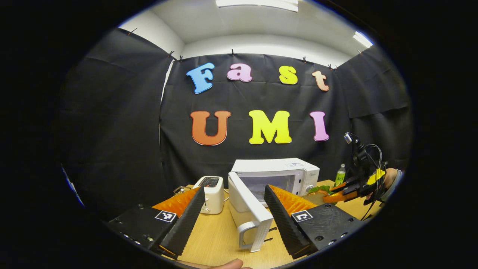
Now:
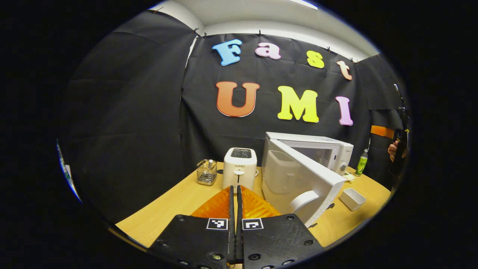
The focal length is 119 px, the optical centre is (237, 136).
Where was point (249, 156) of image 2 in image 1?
[215, 184]
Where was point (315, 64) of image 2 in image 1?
[288, 81]
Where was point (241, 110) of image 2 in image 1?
[214, 139]
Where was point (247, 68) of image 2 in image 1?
[218, 95]
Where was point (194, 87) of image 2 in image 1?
[171, 117]
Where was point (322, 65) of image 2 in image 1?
[295, 81]
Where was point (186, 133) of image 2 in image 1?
[167, 161]
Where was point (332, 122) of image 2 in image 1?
[305, 140]
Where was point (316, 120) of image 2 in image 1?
[289, 140]
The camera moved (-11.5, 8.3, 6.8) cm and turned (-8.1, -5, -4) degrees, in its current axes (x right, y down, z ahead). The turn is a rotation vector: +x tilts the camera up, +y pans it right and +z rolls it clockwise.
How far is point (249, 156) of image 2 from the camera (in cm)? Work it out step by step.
Match in image 1: (215, 184)
Lens distortion: too large to triangulate
Estimated depth ≈ 43.8 cm
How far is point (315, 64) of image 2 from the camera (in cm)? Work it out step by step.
Match in image 1: (288, 81)
Lens distortion: too large to triangulate
Estimated depth ≈ 68.7 cm
